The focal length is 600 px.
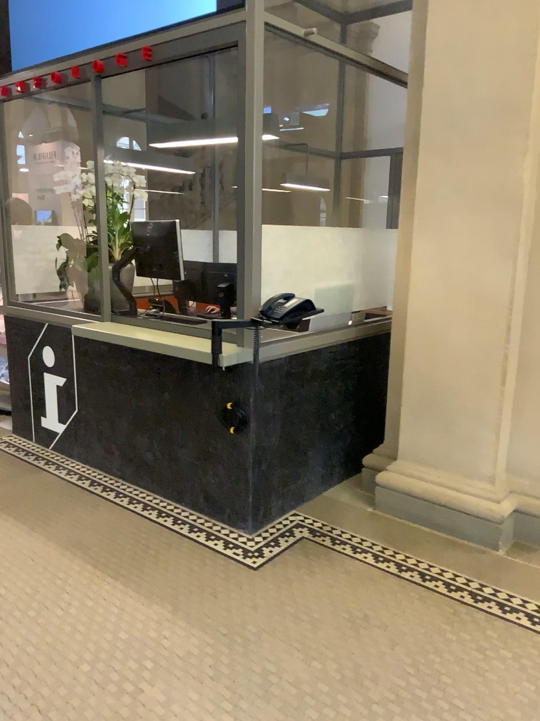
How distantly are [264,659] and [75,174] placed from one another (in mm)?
3164

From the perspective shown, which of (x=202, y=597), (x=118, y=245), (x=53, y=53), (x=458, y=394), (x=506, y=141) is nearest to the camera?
(x=202, y=597)

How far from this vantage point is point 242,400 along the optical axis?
3.02 m

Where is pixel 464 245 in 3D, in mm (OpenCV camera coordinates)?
(958, -562, 2975)

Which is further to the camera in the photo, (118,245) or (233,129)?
(118,245)

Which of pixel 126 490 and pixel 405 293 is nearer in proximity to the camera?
pixel 405 293

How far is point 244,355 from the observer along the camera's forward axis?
290cm

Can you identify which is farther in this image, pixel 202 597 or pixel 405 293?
pixel 405 293

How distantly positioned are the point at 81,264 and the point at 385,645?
3084 mm

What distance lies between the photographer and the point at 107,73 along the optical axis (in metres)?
3.31

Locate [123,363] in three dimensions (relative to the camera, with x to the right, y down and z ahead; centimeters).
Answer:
(-89, 3, 361)

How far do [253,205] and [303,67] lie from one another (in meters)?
1.22

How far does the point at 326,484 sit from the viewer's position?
3.65m

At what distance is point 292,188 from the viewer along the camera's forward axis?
3.64m

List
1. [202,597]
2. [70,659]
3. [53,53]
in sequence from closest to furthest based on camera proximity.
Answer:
[70,659] → [202,597] → [53,53]

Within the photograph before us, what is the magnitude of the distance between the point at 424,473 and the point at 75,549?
1.85 meters

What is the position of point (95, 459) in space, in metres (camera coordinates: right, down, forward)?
(-1.15, 0.66, 3.92)

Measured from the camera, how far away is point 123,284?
416cm

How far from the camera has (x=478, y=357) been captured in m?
3.02

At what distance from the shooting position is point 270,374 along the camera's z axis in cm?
310

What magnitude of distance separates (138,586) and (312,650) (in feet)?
2.78

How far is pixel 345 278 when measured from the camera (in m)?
3.58

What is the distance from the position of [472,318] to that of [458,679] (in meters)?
1.63
